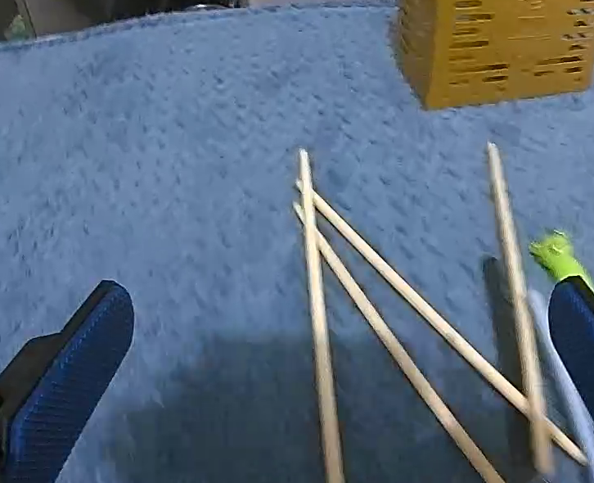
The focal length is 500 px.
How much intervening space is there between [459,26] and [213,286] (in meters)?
0.225

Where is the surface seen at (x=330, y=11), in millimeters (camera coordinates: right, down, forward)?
(30, -220, 449)

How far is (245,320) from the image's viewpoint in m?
0.254

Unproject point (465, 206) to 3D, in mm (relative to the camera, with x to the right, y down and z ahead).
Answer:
(100, -19, 289)

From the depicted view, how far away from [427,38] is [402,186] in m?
0.107

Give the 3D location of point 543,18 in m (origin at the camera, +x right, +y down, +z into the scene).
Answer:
(0.174, -0.151, 0.299)

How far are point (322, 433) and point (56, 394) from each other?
154 mm

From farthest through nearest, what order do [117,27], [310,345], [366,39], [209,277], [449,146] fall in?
[117,27] → [366,39] → [449,146] → [209,277] → [310,345]

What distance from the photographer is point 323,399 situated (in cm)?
22.1

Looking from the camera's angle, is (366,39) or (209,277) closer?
(209,277)

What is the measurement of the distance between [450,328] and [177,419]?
13.5cm

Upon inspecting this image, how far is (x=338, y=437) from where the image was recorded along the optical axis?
210 millimetres

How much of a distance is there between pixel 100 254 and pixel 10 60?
303 millimetres

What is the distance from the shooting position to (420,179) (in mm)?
306

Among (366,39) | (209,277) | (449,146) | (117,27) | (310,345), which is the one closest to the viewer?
(310,345)

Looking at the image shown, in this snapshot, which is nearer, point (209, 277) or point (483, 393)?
point (483, 393)

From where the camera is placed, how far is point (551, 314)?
0.107 meters

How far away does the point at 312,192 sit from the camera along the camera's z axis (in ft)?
0.990

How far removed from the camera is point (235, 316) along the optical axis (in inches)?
10.08

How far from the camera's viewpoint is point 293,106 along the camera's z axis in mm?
362

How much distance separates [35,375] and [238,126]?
29.0 centimetres

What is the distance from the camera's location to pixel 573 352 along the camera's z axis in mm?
95

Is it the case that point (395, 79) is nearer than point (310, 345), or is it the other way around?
point (310, 345)
